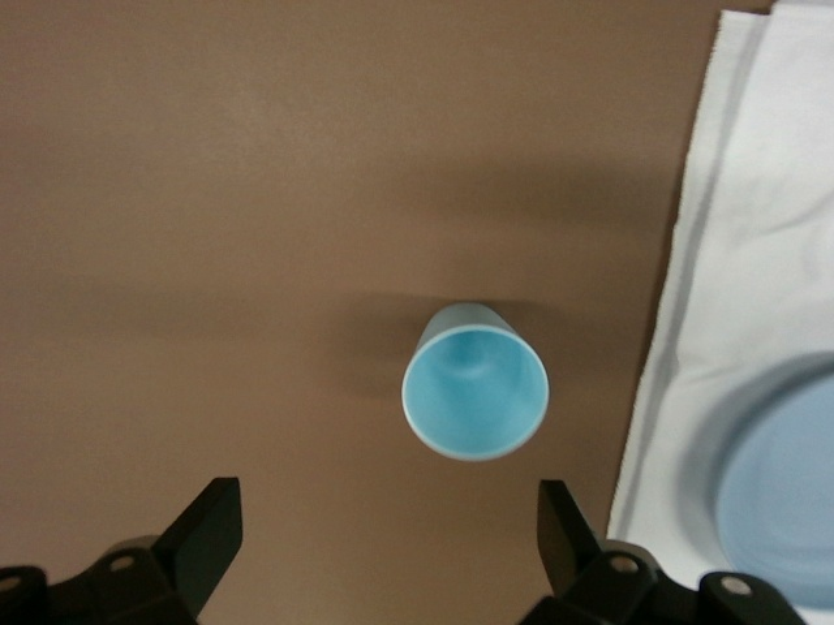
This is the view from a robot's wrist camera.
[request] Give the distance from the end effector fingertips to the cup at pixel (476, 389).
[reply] Close to 17.4 cm.
